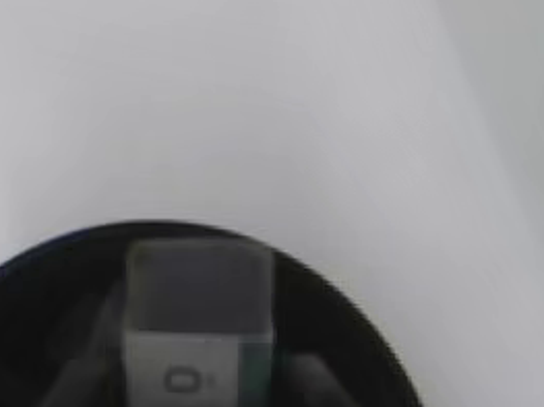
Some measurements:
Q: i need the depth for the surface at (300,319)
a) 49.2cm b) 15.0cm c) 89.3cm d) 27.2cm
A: b
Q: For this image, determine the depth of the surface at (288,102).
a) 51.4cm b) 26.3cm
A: b
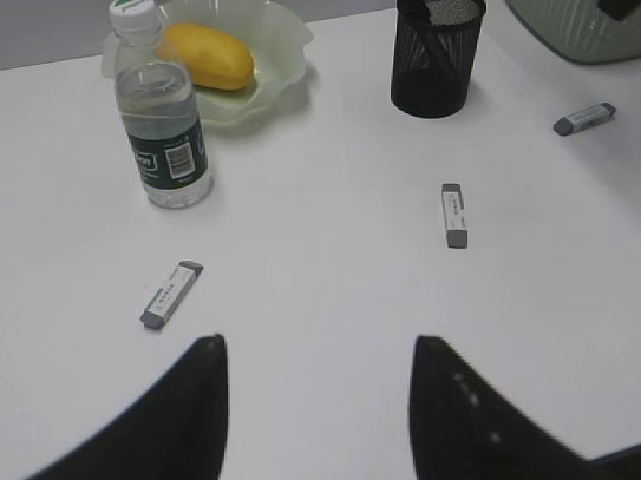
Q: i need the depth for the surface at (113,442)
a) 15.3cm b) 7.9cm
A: b
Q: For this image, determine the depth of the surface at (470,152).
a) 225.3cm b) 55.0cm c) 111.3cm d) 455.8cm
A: b
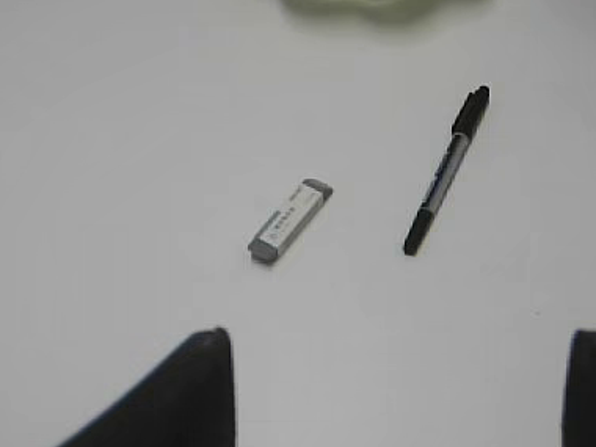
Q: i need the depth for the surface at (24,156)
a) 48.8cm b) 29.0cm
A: a
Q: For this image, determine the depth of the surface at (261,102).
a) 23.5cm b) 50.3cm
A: b
